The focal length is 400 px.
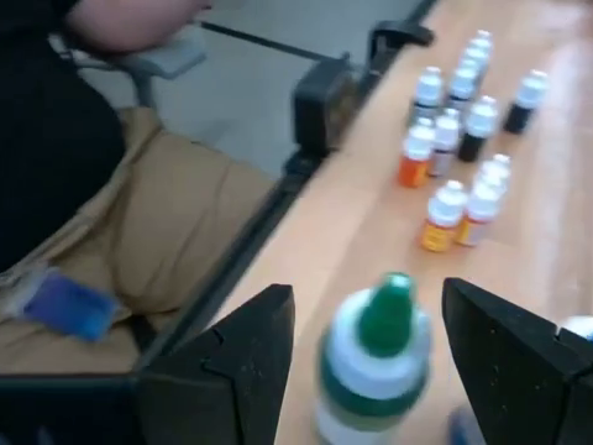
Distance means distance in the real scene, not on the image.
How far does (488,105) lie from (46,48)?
1.579ft

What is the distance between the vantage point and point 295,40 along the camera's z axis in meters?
2.028

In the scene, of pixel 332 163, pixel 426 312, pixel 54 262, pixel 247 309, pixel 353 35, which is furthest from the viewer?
pixel 353 35

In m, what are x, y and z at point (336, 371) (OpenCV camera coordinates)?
(0.011, 0.041, 0.108)

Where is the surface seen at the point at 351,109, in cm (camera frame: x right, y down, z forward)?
(4.0, -8.2, 29.0)

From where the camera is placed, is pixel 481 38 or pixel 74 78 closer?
pixel 481 38

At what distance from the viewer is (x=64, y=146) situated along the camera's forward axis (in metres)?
0.476

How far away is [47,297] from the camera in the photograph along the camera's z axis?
1.506 ft

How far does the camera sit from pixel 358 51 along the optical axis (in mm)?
1950

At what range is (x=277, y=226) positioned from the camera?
25.1cm

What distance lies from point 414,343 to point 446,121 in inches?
7.39

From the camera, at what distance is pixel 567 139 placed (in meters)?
0.301

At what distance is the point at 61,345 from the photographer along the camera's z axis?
452 mm

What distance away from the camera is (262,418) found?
0.076 m

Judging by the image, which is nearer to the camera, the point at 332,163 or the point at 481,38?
the point at 332,163

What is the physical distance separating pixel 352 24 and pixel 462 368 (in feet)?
7.688

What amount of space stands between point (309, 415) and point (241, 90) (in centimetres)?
171.1
